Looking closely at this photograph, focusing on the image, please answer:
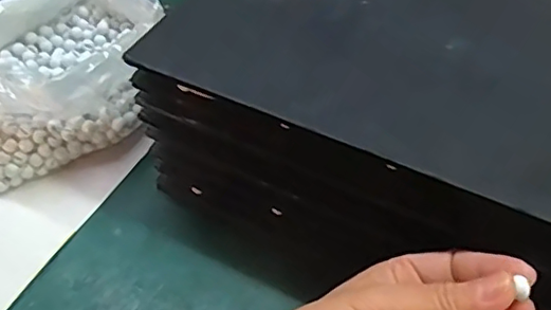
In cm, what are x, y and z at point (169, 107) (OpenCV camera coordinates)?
(-6.1, -2.8, 35.5)

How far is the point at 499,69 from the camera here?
12.64 inches

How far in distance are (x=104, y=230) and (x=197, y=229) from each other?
0.062 m

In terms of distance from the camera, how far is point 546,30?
1.117 feet

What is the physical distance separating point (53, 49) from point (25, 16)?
0.099 ft

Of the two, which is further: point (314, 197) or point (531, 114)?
point (314, 197)

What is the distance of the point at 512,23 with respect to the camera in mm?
345

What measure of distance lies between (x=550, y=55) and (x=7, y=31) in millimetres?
362

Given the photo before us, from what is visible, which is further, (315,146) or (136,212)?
(136,212)

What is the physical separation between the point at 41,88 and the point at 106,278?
0.125 meters

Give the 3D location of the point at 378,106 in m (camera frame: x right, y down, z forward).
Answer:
(0.051, -0.024, 0.309)

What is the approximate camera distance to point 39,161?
1.377 ft

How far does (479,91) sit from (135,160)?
0.247m

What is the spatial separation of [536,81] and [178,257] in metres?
0.235

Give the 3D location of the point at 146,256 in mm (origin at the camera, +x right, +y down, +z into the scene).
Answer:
(-83, 65, 395)

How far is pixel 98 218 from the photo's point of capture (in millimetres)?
413

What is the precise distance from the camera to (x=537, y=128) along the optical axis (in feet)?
0.969

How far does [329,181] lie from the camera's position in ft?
1.117

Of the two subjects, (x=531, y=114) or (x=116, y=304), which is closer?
(x=531, y=114)

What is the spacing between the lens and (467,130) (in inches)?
11.66

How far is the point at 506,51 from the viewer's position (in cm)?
32.9

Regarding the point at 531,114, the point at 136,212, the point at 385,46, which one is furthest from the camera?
the point at 136,212

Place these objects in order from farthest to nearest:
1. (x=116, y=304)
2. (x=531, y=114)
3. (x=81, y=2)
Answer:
(x=81, y=2), (x=116, y=304), (x=531, y=114)
